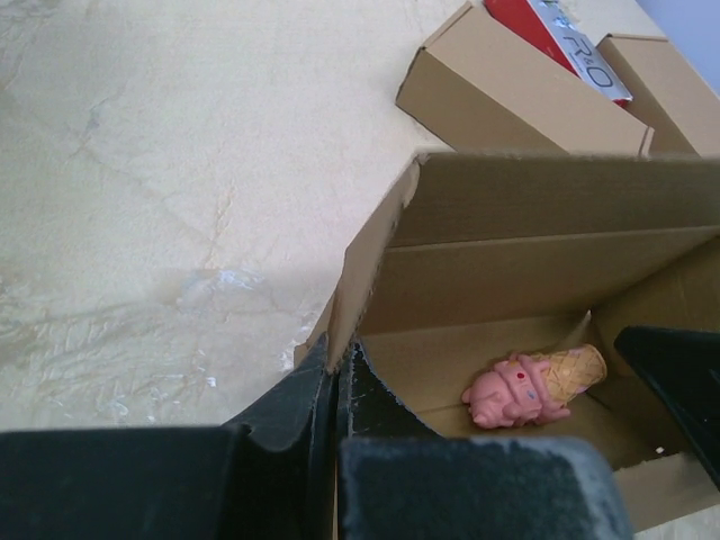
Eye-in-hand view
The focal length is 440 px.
From which side should air be blown at the pink toy at (x=525, y=388) to move it toward the photo's middle, right or left? Answer: Right.
Would the horizontal pixel coordinate of the centre be larger than that of the pink toy at (x=525, y=388)? Answer: No.
